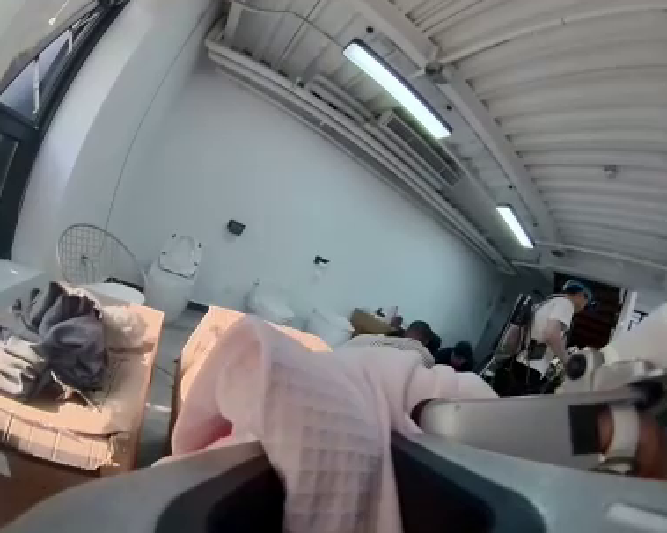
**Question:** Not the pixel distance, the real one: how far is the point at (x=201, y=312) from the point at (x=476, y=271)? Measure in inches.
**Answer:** 185.8

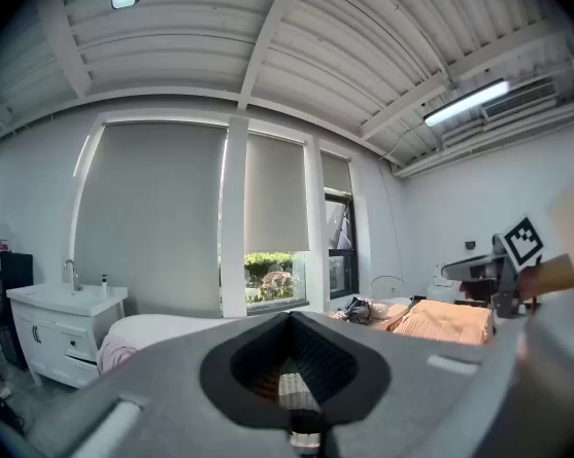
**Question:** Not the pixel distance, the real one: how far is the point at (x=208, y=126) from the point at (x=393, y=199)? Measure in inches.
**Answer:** 119.0

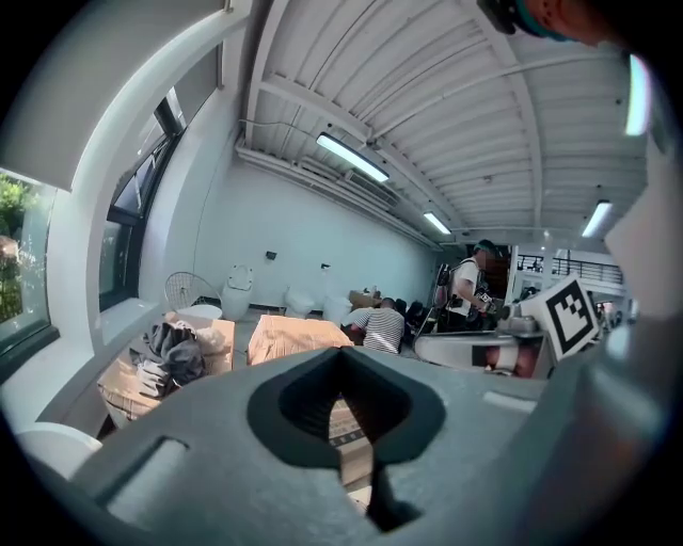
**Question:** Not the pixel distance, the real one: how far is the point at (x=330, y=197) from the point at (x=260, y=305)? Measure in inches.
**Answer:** 98.3

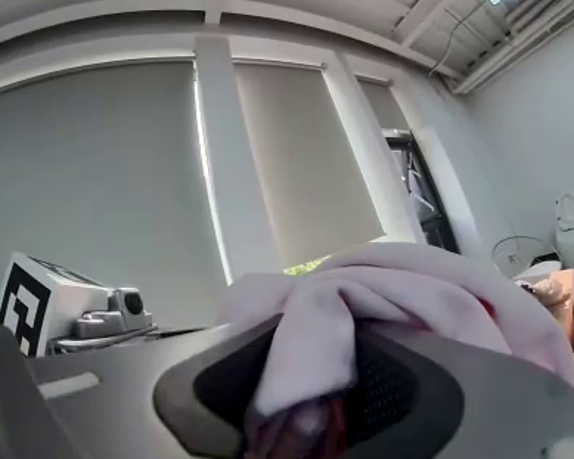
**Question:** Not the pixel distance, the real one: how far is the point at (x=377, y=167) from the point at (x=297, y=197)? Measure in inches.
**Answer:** 23.0

